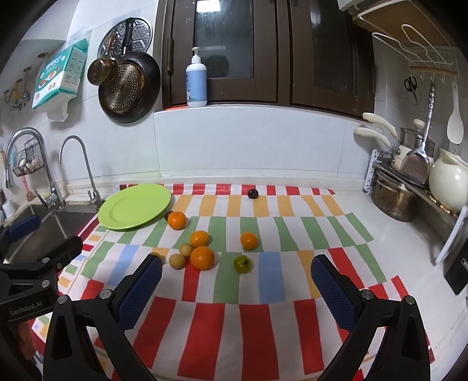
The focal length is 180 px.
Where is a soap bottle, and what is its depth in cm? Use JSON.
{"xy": [195, 73], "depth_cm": 39.1}
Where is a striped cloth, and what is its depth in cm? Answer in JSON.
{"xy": [218, 323], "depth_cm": 20.1}
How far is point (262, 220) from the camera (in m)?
0.411
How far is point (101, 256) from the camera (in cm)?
28.6
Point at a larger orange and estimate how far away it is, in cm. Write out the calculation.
Position in the image: (202, 257)
Endpoints: (202, 246), (202, 270)
Apparent size = 270 - 246 = 24 px
Real size: about 3.9 cm
Distance from the camera = focal length * real size / apparent size = 180 * 3.9 / 24 = 29.2 cm
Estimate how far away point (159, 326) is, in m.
0.186
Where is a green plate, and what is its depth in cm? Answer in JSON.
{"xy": [132, 207], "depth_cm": 44.3}
